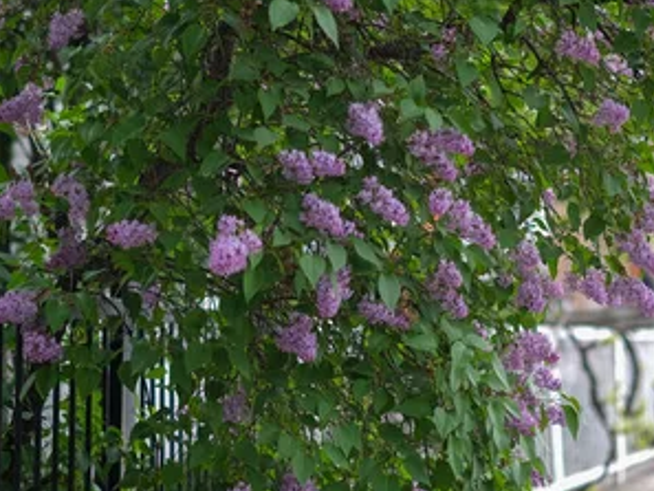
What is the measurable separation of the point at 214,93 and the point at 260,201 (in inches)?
13.6

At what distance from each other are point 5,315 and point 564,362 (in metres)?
6.93

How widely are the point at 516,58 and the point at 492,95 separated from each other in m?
0.44

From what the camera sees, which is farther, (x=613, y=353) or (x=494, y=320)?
(x=613, y=353)

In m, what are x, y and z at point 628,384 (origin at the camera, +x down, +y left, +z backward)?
(0.99, -2.14, -12.24)

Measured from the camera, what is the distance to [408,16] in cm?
404

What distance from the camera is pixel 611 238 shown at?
450cm

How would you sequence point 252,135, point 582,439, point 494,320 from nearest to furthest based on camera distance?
point 252,135
point 494,320
point 582,439

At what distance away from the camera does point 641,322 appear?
15022 mm

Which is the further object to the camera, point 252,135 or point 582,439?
point 582,439

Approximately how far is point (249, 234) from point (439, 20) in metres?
1.01

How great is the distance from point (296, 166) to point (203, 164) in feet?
0.63

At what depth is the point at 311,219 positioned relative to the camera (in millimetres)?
3557

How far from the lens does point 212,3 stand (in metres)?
3.72

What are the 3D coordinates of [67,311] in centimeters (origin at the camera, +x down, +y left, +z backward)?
(14, 56, -381)

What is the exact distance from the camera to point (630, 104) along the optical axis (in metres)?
4.29

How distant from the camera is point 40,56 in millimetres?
4210

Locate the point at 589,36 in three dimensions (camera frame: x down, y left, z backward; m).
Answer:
(-0.50, -0.63, -4.13)

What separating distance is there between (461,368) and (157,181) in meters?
0.84

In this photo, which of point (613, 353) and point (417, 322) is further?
point (613, 353)

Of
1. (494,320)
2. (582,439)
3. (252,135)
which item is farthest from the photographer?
(582,439)

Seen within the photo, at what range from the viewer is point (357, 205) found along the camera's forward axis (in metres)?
3.79

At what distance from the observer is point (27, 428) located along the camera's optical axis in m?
4.57
